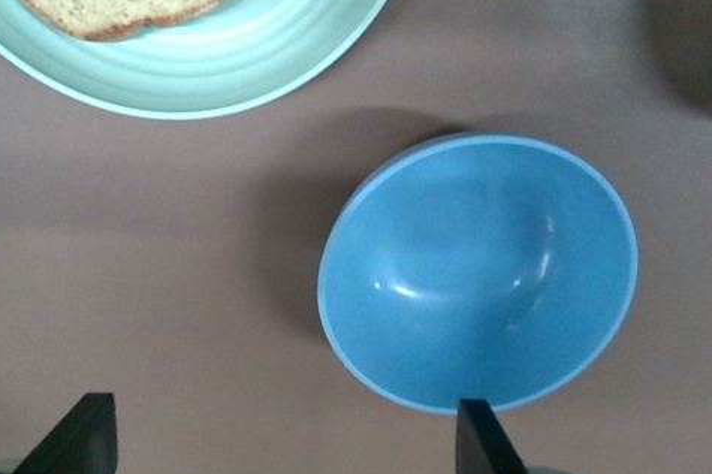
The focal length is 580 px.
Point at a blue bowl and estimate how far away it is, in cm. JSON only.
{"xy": [479, 266], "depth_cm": 29.5}
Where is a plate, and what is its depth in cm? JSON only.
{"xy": [283, 30], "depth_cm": 24.6}
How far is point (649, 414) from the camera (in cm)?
35.0
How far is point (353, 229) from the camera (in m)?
0.263
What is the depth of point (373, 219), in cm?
27.5
